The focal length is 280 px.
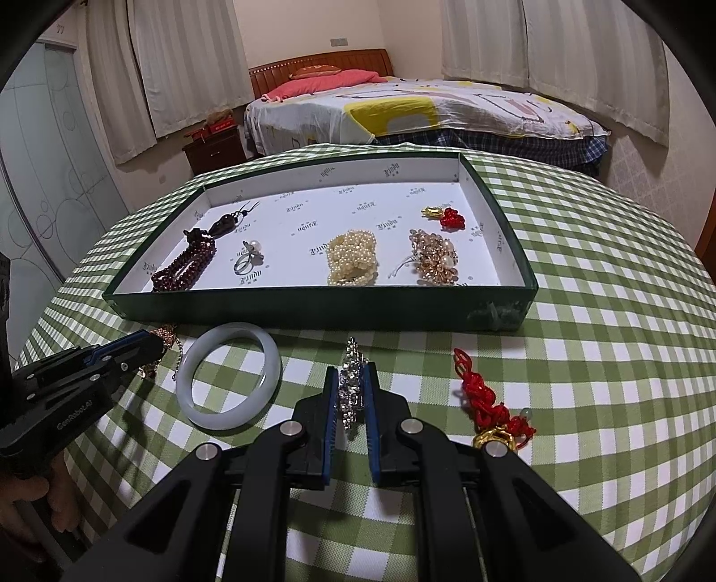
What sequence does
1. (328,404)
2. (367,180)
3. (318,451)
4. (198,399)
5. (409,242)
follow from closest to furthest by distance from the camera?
(318,451) → (328,404) → (198,399) → (409,242) → (367,180)

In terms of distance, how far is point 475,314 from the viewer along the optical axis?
0.129 metres

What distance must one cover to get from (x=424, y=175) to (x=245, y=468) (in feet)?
0.985

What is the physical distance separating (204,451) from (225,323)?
0.123 metres

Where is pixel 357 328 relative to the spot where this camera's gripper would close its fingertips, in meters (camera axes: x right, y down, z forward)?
(0.004, -0.024, 0.024)

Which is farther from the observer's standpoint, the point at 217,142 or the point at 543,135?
the point at 217,142

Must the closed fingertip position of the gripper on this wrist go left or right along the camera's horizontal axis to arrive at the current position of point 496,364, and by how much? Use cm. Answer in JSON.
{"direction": "right", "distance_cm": 7.6}

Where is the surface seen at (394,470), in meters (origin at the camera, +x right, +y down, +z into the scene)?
(0.012, 0.042, 0.060)

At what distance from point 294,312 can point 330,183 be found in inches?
8.12

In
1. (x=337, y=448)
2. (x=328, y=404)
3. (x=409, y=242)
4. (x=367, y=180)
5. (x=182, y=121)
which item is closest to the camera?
(x=328, y=404)

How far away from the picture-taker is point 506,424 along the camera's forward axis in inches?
3.79

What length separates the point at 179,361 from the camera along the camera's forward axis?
0.522ft

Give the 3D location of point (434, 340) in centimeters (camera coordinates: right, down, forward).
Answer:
(4.7, 1.8, 14.3)

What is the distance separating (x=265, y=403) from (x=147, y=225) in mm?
443

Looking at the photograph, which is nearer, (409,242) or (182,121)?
(409,242)

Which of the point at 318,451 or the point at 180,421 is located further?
the point at 180,421

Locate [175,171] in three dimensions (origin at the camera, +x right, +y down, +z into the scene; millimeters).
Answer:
(-1580, -1234, 1906)

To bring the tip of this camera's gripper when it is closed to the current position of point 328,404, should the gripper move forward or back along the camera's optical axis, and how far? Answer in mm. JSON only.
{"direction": "back", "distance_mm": 41}

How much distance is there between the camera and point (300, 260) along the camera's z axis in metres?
0.207

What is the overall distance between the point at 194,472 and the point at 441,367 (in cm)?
11.8

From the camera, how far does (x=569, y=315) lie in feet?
0.441

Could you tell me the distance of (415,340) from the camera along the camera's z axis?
145 mm

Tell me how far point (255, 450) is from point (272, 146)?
1.504 meters

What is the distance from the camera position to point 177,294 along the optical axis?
0.152m

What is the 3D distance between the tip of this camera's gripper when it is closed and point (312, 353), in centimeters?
3.2

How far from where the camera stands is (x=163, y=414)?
132mm

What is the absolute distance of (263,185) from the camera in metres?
0.306
